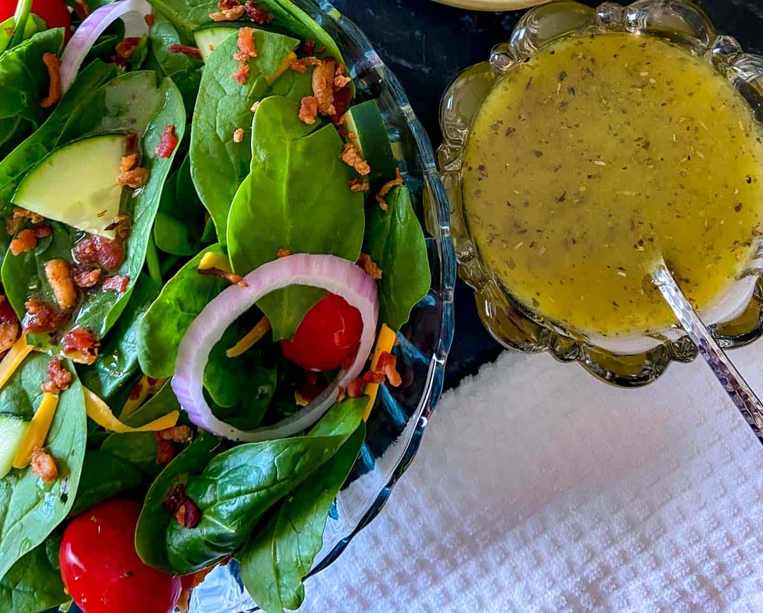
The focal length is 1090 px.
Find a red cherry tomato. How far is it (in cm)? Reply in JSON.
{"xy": [325, 335], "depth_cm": 28.2}
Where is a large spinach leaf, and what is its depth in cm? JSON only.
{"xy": [149, 124], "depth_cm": 28.3}
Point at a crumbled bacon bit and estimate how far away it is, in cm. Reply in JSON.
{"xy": [324, 86], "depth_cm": 27.7}
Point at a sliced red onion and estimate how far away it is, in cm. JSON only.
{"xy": [240, 304], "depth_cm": 27.0}
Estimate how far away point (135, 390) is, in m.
0.285
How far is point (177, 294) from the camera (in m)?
0.266
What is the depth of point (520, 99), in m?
0.339
